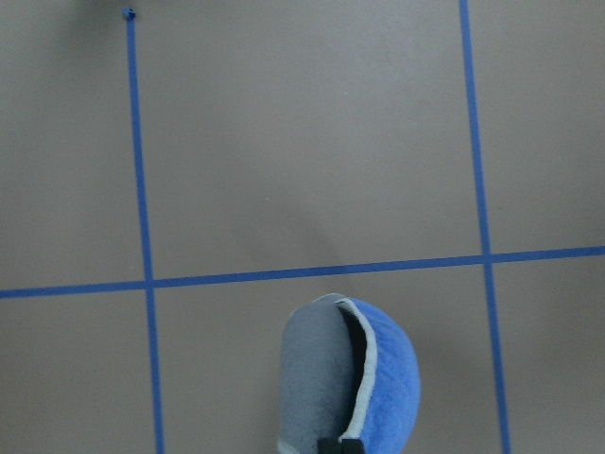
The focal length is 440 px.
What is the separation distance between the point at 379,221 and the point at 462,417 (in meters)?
0.239

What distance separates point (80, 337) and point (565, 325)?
56.0cm

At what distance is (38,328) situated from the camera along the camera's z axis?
1.703 ft

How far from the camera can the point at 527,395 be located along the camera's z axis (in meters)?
0.489

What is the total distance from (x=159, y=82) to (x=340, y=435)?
0.462m

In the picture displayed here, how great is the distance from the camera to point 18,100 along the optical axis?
0.534 meters

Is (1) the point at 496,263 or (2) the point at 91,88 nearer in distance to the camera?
(1) the point at 496,263

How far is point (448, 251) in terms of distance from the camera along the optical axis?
1.648ft

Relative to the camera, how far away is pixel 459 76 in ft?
1.679

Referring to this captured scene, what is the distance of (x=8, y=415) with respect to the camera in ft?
1.691

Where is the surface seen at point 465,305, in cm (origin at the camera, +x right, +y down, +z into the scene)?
(18.5, 9.2, 49.8)

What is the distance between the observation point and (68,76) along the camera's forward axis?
533 millimetres

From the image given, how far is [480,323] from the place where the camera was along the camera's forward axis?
0.497 meters

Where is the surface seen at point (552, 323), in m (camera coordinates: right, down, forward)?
(0.281, 0.111, 0.492)

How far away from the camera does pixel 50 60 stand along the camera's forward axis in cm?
53.5

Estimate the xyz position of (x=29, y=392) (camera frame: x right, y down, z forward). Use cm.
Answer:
(-32.5, 19.7, 51.6)

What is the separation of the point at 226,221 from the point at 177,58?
20.7 centimetres

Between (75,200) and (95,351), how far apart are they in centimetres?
18.2
